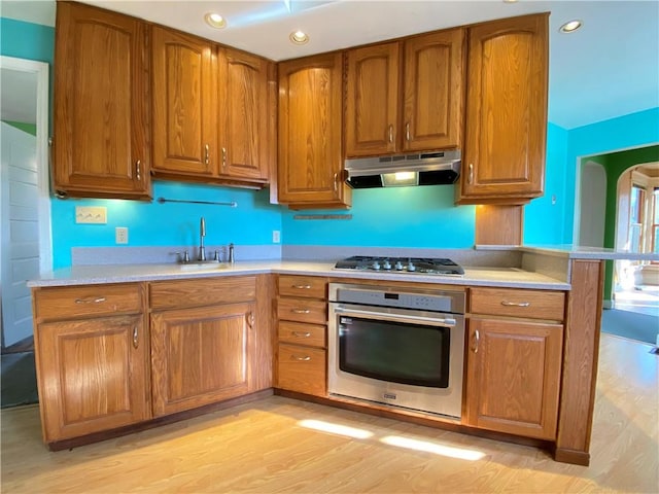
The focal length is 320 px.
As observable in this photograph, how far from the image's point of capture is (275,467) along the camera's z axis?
1.53m

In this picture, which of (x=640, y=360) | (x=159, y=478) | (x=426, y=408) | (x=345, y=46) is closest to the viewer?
(x=159, y=478)

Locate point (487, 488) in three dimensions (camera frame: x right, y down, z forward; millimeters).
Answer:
(704, 1076, 1411)

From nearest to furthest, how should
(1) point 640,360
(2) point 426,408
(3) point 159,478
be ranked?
(3) point 159,478, (2) point 426,408, (1) point 640,360

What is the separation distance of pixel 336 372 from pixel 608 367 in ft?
8.04

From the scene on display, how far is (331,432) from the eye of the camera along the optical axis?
1.80 metres

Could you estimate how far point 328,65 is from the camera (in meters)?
2.20

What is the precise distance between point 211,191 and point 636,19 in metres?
2.85

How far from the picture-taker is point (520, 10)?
1733 mm

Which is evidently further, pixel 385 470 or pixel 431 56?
pixel 431 56

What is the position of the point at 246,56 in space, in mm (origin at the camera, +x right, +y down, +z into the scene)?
(-573, -1320, 2189)

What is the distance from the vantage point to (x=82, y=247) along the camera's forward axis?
203cm

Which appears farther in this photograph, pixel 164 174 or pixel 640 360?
pixel 640 360

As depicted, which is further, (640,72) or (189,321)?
(640,72)

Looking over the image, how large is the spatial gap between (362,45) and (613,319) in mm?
4659

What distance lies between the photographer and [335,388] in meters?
1.99

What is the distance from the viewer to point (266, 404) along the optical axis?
6.82 feet

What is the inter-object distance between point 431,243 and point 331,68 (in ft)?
4.73

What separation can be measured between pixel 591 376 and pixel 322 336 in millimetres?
1395

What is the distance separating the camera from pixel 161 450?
1.64m

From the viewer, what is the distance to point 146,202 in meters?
2.19

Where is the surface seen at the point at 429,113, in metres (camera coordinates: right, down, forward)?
(0.63, -0.83, 1.97)

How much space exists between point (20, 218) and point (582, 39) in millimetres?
4753
